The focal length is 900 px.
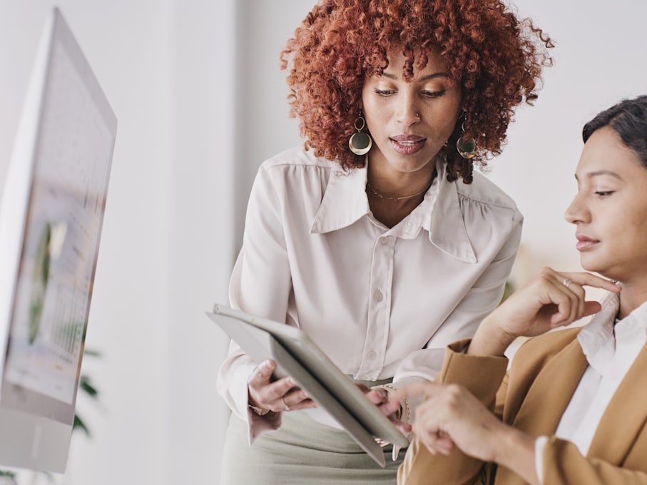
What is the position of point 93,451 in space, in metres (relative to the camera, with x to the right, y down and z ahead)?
(-1.04, 0.95, 4.09)

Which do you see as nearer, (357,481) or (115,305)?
(357,481)

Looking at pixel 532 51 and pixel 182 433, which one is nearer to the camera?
pixel 532 51

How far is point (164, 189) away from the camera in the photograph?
4109 millimetres

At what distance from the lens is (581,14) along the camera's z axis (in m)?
4.26

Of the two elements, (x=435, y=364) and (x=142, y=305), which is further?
(x=142, y=305)

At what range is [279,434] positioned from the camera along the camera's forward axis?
1.94m

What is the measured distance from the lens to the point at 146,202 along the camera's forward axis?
4.12 m

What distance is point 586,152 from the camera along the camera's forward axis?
154 cm

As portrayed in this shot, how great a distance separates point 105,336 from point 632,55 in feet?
9.10

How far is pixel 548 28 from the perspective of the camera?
4304 millimetres

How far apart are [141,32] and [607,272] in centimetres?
311

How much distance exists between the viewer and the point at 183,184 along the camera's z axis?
4.02 metres

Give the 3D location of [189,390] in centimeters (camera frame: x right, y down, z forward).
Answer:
(-60, 66, 401)

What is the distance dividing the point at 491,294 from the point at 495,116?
39cm

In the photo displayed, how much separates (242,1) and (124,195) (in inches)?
43.0

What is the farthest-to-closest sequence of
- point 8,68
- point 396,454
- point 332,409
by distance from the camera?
point 8,68 → point 396,454 → point 332,409

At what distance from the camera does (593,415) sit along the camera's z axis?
1454 mm

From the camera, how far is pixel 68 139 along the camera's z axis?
106 cm

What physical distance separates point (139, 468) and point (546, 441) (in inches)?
126

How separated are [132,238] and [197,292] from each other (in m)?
0.41

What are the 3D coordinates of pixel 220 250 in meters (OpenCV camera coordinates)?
(-0.46, 0.04, 3.99)

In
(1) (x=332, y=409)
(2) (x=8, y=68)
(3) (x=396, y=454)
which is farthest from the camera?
(2) (x=8, y=68)
